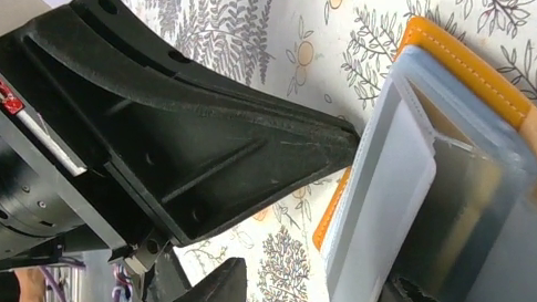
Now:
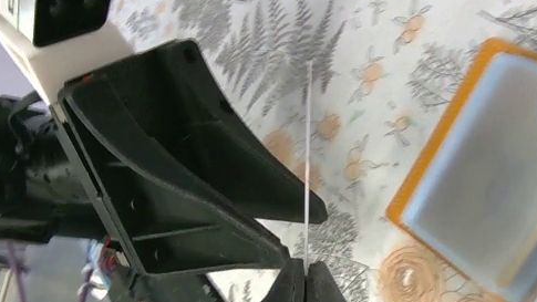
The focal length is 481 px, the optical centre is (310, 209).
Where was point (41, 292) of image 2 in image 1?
[96, 288]
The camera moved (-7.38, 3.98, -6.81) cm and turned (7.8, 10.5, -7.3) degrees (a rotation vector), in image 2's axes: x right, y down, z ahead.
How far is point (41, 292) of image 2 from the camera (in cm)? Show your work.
Match in image 1: (96, 288)
Lens distortion: small
Corrected for the turn = (96, 288) rotated by (-7.8, -10.5, 7.3) degrees = (-44, 332)
Shift in x = -44 - 41 = -85 px
Pixels from centre = -44 - 310 = -354 px
Depth = (focal length × move right - pixels from centre × move ahead) / shift = (481 × (-7.38) - (-354) × (-6.81)) / (-85) = (-3549.78 - 2410.74) / (-85) = -5960.52 / (-85) = 70.1 cm
